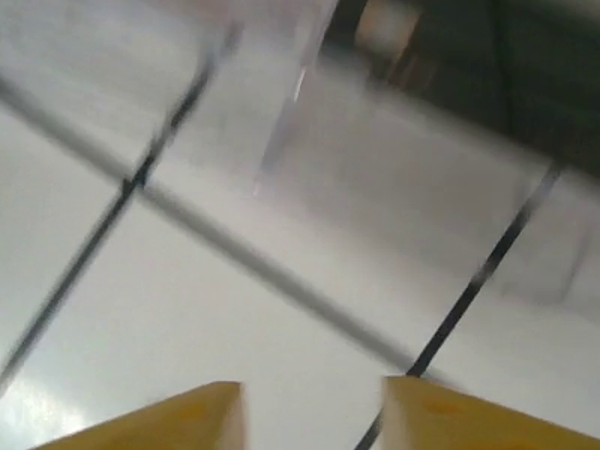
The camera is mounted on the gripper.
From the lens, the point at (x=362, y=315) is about 176 mm away.
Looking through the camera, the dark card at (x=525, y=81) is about 172 mm away.
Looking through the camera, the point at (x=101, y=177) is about 168 mm away.
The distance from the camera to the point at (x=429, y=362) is 179 mm.
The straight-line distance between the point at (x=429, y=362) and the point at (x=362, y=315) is 25 mm.
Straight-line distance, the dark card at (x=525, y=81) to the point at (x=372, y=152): 50 mm.
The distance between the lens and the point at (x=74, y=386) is 174 mm.
